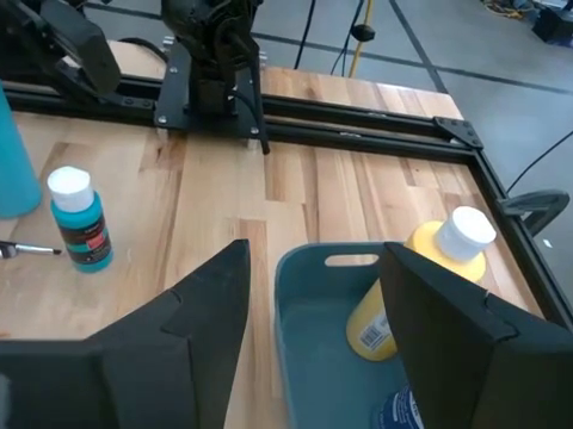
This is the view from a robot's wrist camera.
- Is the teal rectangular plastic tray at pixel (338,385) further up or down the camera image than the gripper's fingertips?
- Down
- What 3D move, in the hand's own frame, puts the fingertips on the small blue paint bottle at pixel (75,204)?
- Left 16.0 centimetres; down 3.2 centimetres; forward 16.3 centimetres
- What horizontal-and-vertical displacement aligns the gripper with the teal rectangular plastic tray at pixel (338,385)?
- Right 3.2 centimetres; down 18.3 centimetres
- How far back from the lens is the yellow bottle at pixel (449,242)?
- 22.8 centimetres
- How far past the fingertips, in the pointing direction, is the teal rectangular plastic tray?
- 14.9 centimetres
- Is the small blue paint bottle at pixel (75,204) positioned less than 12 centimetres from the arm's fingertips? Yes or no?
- No
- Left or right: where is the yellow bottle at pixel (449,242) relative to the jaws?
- Right
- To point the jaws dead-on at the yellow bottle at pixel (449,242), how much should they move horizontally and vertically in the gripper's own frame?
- Right 8.6 centimetres; down 3.9 centimetres
